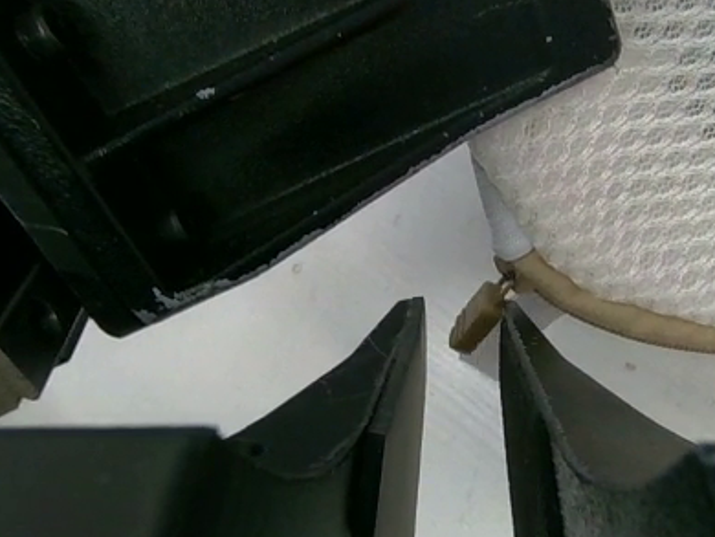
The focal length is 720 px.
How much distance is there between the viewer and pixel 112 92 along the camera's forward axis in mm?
98

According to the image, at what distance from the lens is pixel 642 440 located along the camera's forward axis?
8.0 centimetres

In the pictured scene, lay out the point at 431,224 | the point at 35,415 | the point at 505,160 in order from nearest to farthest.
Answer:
the point at 505,160
the point at 431,224
the point at 35,415

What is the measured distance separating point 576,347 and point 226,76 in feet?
0.612

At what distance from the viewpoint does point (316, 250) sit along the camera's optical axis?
0.295 meters

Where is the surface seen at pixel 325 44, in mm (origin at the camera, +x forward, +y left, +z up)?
(101, 4, 31)

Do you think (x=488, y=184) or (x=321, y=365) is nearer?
(x=488, y=184)

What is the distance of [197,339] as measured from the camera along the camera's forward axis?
0.318m

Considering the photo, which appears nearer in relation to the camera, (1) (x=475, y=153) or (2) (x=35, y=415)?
(1) (x=475, y=153)

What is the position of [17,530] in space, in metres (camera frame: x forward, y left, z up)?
(0.035, 0.015, -0.012)

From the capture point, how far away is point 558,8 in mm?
104

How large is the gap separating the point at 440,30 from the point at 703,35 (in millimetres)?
45

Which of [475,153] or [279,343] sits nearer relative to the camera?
[475,153]

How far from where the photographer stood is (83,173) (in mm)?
92

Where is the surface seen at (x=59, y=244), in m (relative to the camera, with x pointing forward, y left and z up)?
(0.095, 0.037, 0.003)

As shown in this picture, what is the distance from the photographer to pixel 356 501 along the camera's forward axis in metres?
0.079

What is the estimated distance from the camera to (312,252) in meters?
0.296

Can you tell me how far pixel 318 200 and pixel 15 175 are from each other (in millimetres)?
40

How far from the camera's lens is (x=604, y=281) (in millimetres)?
135

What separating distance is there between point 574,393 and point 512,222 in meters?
0.046

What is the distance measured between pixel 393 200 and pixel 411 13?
180mm

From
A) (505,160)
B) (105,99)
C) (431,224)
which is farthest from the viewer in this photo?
(431,224)

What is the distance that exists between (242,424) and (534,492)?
0.222 meters
